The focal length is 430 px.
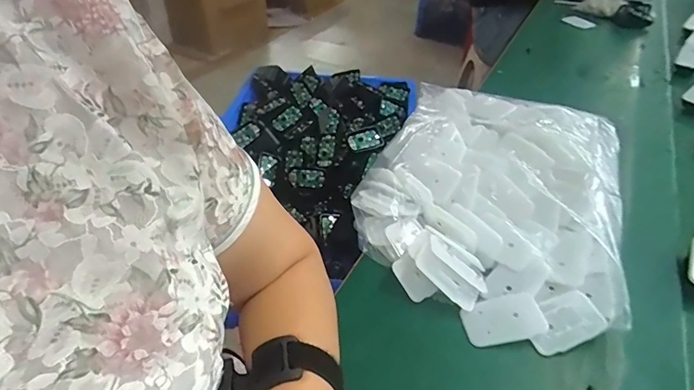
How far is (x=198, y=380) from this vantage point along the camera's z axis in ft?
0.66

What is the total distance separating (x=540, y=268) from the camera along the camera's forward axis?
41.8cm

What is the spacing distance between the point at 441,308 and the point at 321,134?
486 mm

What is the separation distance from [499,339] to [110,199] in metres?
0.33

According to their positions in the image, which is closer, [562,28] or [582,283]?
[582,283]

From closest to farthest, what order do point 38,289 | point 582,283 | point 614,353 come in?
point 38,289
point 614,353
point 582,283

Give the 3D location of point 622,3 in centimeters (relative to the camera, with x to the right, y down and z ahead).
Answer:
(60.5, -42.0, 94.8)

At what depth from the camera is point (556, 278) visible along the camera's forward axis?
41.3 centimetres

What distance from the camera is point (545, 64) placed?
107.3cm

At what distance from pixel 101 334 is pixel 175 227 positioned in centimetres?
5.4

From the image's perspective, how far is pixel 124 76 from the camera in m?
0.20

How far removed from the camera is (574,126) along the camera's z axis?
0.52 m

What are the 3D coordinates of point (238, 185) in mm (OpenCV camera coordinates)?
(-69, -6, 273)

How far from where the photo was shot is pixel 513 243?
0.43 meters

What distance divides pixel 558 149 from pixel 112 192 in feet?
1.47

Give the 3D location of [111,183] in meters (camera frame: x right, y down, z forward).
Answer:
(-0.100, -0.005, 0.184)

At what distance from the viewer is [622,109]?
0.75 metres

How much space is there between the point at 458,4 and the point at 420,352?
2080 millimetres

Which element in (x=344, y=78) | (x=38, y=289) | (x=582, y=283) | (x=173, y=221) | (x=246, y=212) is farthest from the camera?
(x=344, y=78)

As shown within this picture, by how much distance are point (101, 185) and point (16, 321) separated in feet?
0.19

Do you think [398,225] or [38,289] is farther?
[398,225]

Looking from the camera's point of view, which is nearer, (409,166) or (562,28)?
(409,166)

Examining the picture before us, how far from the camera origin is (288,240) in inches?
13.20
